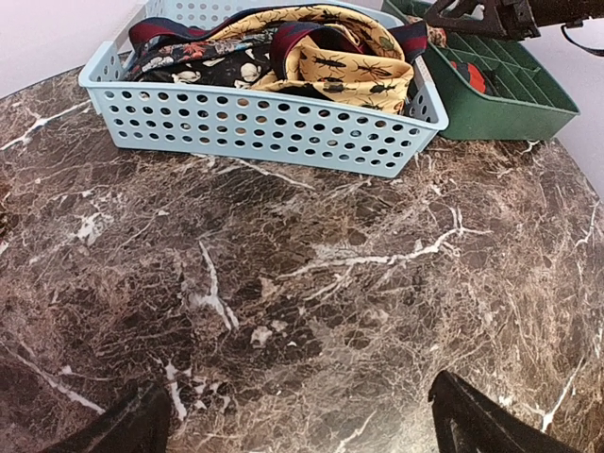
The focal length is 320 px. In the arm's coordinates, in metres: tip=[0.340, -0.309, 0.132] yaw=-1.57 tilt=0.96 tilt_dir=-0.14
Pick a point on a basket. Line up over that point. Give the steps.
Basket: at (274, 130)
Where the gripper would land: (265, 398)
Offset right in the image ≈ -0.004 m
Offset up in the image ≈ 0.189 m
Image right, in the arm's axes = (cos(yaw), sin(yaw)) = (cos(-1.57), sin(-1.57)) = (0.001, -1.000)
Image up, in the arm's axes = (-sin(yaw), cos(yaw)) = (1.000, 0.001)
Move = offset right × image right + offset up × image up = -0.004 × (0.001, -1.000) + 0.189 × (1.000, 0.001) = (0.189, 0.004) m
New position = tip + move = (0.340, -0.309) + (0.189, 0.004) = (0.529, -0.305) m
Distance to move = √(0.189² + 0.004²) = 0.189 m
Already lined up (within 0.02 m)? 0.189 ≥ 0.02, so no
